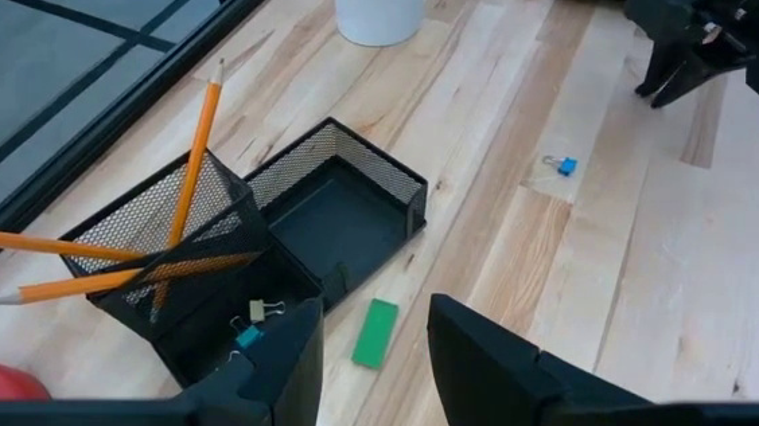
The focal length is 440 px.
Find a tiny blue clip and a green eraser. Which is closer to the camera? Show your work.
Tiny blue clip: pixel (560, 164), depth: about 36.2 cm
Green eraser: pixel (376, 332), depth: about 29.7 cm
Compare the depths: 29.7 < 36.2
Closer: green eraser
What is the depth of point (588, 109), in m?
0.394
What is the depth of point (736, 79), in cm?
39.7
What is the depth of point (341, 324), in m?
0.307
